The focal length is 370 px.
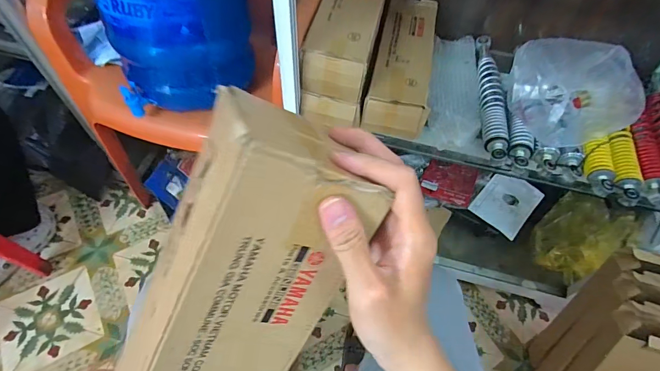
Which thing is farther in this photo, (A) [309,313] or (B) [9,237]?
(B) [9,237]

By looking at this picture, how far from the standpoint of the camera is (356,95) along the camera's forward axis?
0.606 metres

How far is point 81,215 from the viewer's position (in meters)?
1.065

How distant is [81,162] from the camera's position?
1045 mm

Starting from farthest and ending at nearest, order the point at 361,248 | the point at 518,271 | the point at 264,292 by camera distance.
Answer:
the point at 518,271 → the point at 264,292 → the point at 361,248

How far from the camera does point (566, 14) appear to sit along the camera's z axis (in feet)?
2.583

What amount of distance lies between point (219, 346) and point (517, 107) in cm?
64.2

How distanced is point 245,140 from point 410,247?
0.387 ft

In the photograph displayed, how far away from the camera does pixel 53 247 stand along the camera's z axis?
3.312 feet

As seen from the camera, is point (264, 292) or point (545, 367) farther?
point (545, 367)

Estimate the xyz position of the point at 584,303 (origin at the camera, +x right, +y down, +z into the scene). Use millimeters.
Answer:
(538, 249, 753)

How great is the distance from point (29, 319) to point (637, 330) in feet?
4.271

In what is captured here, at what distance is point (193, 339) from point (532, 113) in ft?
2.125

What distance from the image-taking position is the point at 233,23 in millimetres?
706

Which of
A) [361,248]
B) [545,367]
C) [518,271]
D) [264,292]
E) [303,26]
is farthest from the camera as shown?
[518,271]

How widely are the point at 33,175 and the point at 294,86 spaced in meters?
0.863

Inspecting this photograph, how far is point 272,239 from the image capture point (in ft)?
0.748

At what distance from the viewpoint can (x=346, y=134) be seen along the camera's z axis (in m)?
0.263

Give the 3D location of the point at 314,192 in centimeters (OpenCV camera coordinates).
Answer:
(-0.9, 0.5, 22.0)

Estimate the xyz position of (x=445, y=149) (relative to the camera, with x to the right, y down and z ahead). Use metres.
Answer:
(0.213, -0.065, 0.673)

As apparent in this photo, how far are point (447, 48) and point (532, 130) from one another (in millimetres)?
276

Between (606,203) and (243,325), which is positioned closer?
(243,325)

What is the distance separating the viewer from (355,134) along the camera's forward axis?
0.858ft
